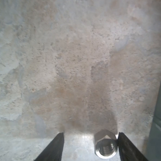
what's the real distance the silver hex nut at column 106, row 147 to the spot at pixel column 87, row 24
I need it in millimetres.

112 millimetres

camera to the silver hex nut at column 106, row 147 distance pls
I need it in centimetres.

8.3 centimetres

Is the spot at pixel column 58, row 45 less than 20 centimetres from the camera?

yes

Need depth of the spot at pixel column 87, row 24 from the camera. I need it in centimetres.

8.5 centimetres

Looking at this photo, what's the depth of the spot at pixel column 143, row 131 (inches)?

3.6 inches

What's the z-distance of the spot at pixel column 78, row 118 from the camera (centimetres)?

9.7 centimetres

